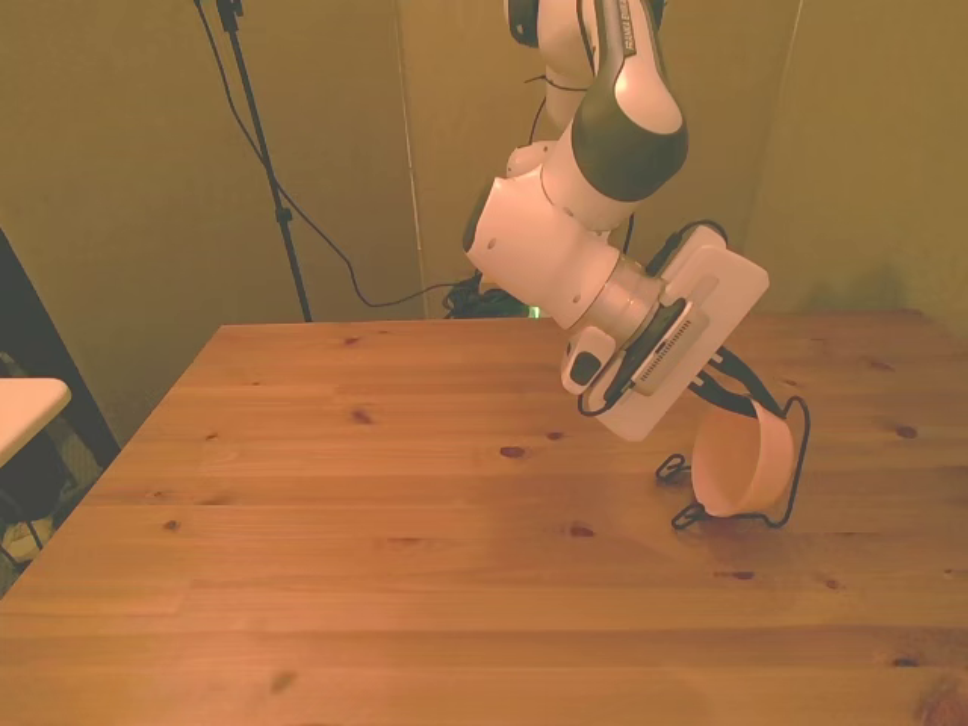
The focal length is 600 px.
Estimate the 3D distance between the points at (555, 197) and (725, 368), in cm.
22.1
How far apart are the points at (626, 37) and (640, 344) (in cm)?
27.0
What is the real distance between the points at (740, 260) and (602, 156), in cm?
15.3
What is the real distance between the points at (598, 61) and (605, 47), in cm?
1.2
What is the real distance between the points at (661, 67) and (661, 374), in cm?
27.1
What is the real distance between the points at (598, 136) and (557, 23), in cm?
22.5
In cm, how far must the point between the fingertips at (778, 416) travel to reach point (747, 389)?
4.7
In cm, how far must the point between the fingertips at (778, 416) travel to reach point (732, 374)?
6.8
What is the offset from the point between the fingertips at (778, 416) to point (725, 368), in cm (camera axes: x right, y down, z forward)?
-5.8, -4.6, -1.9
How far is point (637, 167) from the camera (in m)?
0.474
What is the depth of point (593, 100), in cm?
47.9
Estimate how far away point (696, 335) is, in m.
0.537
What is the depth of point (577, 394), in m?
0.550
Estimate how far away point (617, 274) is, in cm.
51.3
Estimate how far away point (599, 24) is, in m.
0.537
